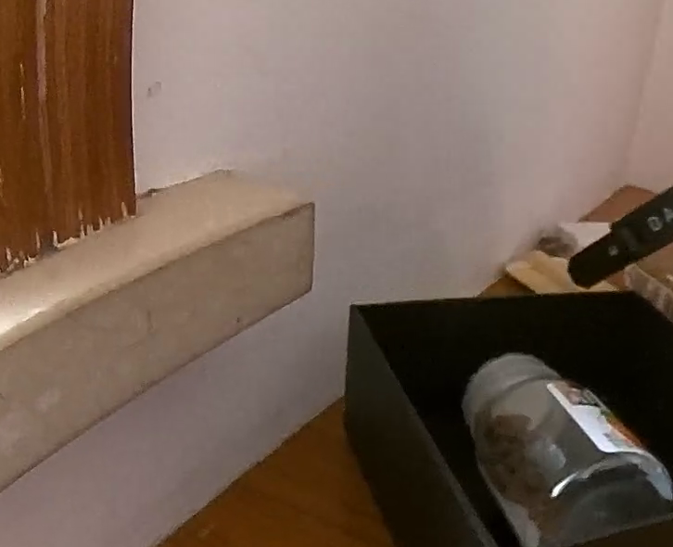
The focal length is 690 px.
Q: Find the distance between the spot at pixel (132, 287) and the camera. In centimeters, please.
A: 13 centimeters
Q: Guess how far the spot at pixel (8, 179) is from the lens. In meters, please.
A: 0.12 meters
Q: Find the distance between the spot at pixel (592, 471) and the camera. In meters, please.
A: 0.18 meters
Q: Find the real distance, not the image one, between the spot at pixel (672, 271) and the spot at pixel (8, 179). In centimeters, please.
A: 36 centimeters
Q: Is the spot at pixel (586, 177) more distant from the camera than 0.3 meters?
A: yep
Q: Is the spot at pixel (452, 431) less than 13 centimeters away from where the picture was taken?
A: nope
